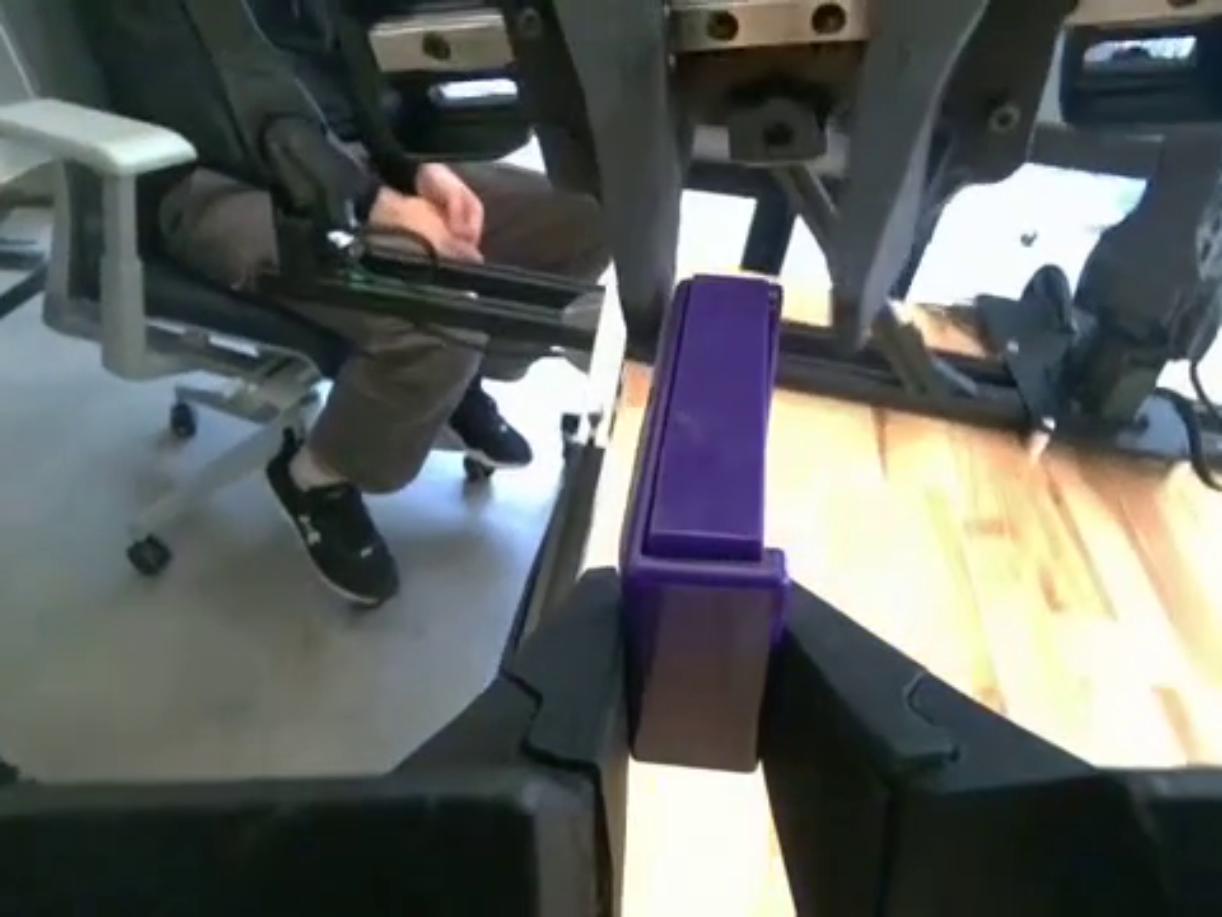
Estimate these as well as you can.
Question: For a two-finger grasp, how wide is the purple block located at (701, 625)? Give it in millimeters.
Answer: Close to 13 mm.

Question: Which is nearer to the camera, would you say: the purple block located at (701, 625) or the chair located at (123, 235)?
Answer: That's the purple block.

Question: Need to know how long the purple block located at (701, 625) is before moving on. Give it in millimeters.
Answer: Around 66 mm, longest side.

